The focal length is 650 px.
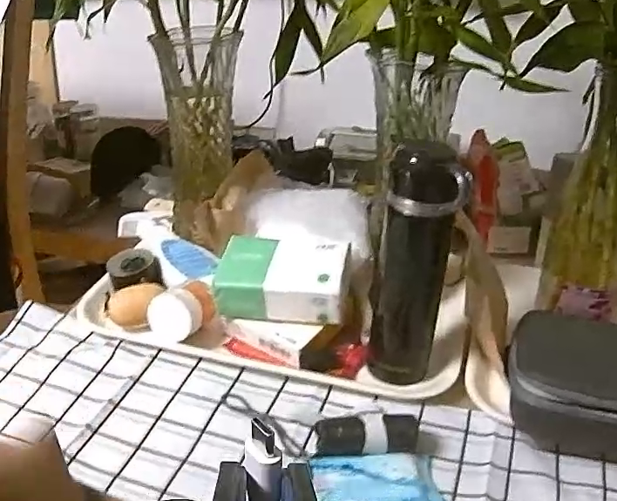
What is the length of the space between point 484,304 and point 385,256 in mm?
118

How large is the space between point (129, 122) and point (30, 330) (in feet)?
2.51

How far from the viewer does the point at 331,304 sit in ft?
2.13

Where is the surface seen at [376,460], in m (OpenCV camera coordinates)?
(0.060, 0.179, 0.539)

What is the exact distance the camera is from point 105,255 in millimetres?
1117

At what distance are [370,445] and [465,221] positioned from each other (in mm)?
236

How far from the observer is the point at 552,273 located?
72.9 centimetres

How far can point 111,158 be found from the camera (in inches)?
44.94

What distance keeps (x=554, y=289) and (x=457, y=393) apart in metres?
0.19

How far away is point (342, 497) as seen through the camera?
0.50 metres

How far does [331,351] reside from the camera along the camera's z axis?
66.6cm

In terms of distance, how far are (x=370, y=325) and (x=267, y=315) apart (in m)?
0.11

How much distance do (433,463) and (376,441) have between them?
2.42 inches

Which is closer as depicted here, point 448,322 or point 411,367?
point 411,367

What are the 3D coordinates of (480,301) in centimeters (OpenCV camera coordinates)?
(17.4, 4.8, 64.3)

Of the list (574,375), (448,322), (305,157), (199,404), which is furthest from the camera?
(305,157)

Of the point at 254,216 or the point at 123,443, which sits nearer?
the point at 123,443

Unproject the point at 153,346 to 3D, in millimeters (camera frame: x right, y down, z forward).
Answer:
(-167, 102, 688)

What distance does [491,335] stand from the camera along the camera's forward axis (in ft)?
2.06

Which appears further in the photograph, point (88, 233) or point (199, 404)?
point (88, 233)

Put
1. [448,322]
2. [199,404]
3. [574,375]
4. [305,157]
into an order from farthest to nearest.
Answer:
1. [305,157]
2. [448,322]
3. [199,404]
4. [574,375]

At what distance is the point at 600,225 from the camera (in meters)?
0.68

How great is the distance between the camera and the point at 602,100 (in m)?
0.64
